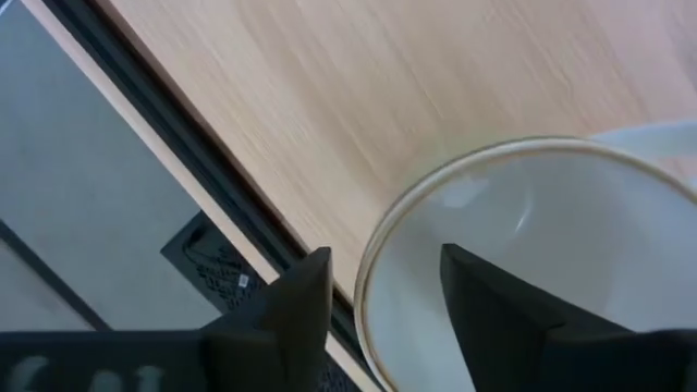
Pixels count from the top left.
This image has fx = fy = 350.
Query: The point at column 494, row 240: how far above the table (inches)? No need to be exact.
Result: It's 0 inches up.
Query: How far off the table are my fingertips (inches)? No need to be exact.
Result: I'd estimate 4 inches.
